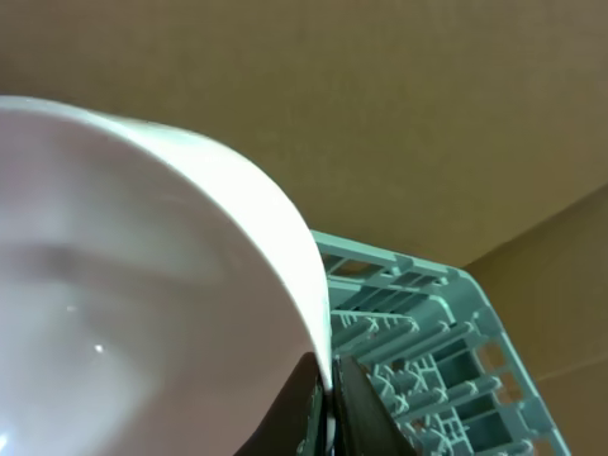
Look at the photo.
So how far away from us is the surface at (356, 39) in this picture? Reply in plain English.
It's about 0.188 m away.
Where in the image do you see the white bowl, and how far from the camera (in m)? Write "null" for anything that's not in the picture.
(91, 304), 0.128 m
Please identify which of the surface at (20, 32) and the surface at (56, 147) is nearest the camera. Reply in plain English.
The surface at (56, 147) is the nearer one.
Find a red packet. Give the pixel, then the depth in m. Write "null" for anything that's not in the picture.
null
